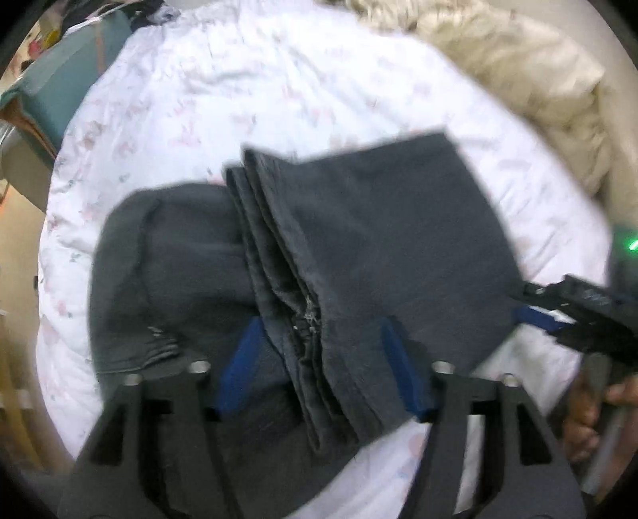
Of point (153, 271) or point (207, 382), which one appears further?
point (153, 271)

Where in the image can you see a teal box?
(60,88)

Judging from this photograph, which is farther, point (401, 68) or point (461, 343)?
point (401, 68)

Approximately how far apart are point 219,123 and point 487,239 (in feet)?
1.16

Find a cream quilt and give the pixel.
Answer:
(518, 80)

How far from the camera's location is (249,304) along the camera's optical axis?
0.15 m

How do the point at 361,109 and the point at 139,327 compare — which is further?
the point at 361,109

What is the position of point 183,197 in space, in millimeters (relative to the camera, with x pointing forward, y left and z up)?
(161, 103, 45)

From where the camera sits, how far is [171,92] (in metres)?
0.29

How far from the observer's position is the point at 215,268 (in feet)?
0.48

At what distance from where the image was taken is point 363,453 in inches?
6.01

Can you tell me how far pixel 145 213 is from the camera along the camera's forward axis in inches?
5.86

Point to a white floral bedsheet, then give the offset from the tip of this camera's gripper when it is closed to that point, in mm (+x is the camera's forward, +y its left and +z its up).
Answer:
(239, 88), offset (176, 127, 301)

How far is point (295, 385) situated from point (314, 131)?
0.910ft

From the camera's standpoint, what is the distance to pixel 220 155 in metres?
0.25

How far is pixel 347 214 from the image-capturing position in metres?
0.20

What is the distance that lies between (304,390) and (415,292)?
114 mm

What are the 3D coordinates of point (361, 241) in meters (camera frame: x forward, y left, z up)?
(0.192, -0.033, 0.012)

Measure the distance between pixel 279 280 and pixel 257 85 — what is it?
0.34 m

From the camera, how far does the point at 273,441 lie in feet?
0.40
